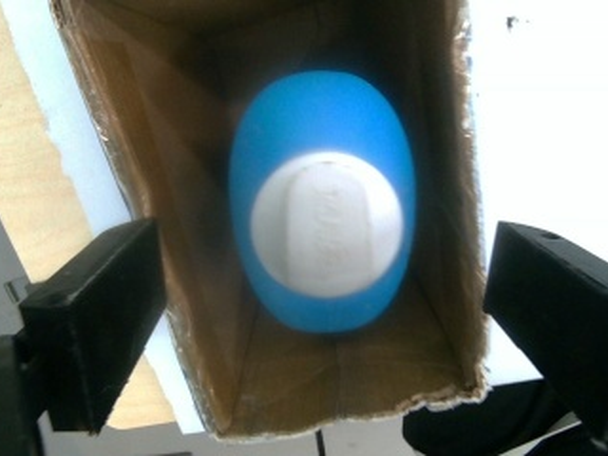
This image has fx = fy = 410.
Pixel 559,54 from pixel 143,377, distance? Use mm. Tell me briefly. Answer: Best guess: 383 mm.
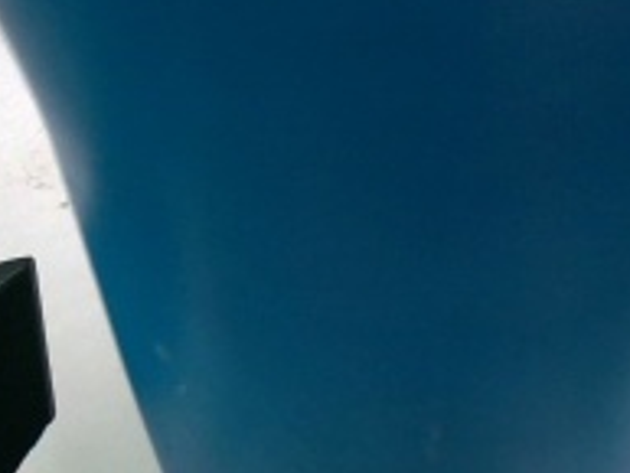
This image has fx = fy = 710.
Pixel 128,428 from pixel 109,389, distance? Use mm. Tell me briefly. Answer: Best guess: 14 mm.
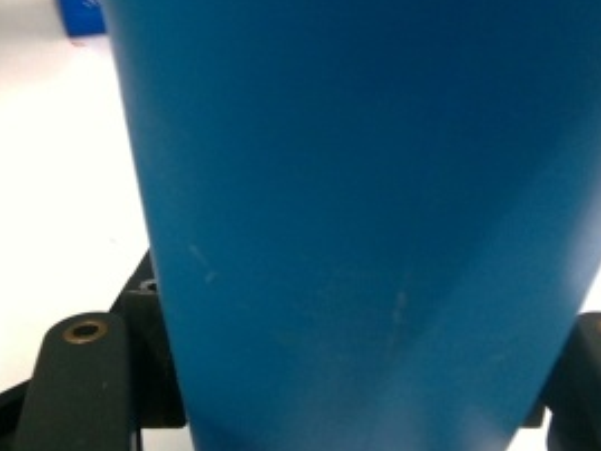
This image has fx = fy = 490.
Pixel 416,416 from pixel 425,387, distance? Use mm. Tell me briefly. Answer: Best guess: 6 mm.
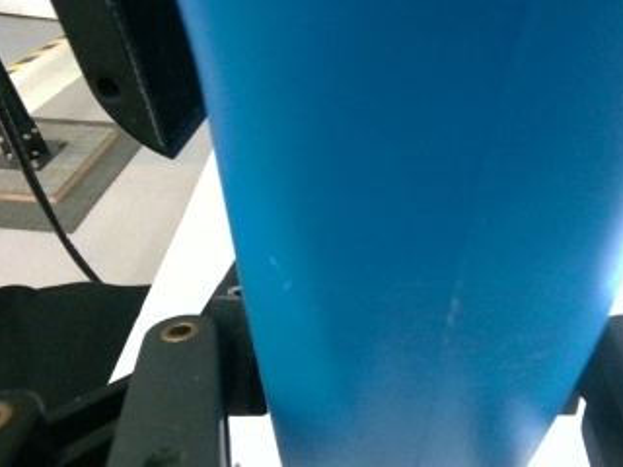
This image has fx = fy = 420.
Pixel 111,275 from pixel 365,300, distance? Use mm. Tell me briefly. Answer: Best guess: 1179 mm.
